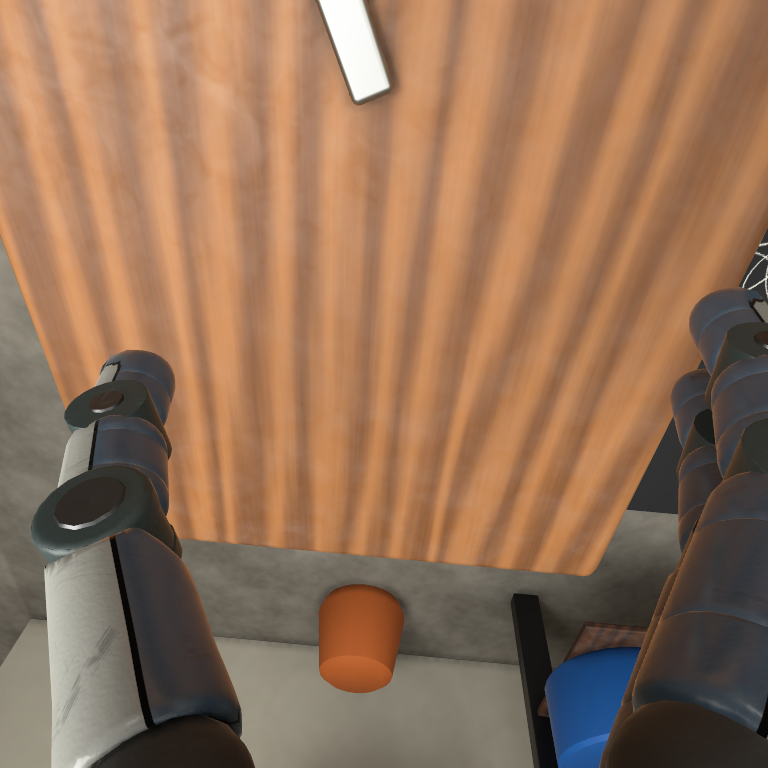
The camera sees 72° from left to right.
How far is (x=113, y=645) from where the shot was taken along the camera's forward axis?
60 millimetres

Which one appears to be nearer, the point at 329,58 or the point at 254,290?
the point at 329,58

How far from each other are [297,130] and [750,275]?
126.9 cm

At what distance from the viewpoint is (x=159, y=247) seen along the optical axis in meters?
0.503

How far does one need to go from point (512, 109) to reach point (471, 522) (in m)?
0.496

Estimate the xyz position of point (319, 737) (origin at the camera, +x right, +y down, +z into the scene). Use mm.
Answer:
(-263, 1443, 2150)

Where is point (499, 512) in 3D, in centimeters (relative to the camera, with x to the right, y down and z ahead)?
(15.2, 16.9, 69.1)

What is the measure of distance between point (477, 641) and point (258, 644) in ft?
3.293

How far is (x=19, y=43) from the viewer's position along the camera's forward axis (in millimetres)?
410

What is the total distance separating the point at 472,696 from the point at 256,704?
0.933 meters

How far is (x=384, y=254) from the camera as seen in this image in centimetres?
49.3

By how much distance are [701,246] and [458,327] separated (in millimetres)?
227

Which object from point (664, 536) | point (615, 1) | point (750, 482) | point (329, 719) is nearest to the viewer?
point (750, 482)

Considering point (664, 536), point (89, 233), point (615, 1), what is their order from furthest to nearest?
point (664, 536)
point (89, 233)
point (615, 1)

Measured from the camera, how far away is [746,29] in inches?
14.82

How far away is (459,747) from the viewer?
2.153 meters

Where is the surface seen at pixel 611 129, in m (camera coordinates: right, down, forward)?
(0.181, -0.203, 0.419)

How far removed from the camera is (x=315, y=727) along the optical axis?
2.179 metres

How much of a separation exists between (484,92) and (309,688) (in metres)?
2.481

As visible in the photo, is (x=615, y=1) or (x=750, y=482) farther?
(x=615, y=1)

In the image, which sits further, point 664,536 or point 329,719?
point 329,719

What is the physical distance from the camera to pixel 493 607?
2184 mm

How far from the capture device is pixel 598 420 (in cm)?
59.2
